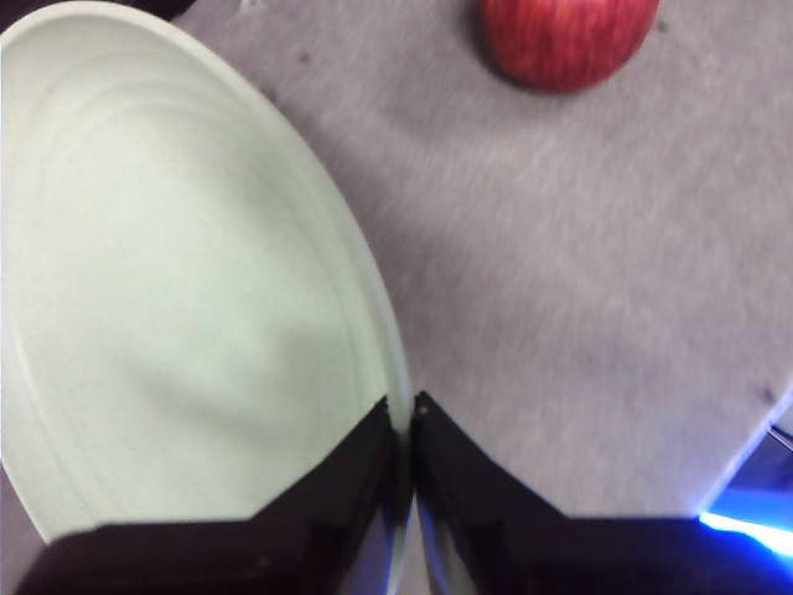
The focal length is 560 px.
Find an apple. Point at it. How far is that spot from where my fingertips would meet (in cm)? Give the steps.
Where the fingertips would meet: at (410, 433), depth ≈ 12.3 cm
Apple: at (549, 44), depth ≈ 21.3 cm
Ahead = object depth - fingertip depth = 21.3 - 12.3 = 9.0 cm
Right of the fingertips ≈ 5.3 cm
Down from the fingertips ≈ -12.5 cm
Straight-line distance = √(ahead² + right² + down²) = √(9.0² + 5.3² + (-12.5)²) = 16.3 cm
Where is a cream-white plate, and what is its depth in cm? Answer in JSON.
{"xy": [200, 327], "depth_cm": 17.4}
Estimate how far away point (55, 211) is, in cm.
17.9
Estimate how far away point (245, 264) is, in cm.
16.0
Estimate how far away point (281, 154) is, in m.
0.12
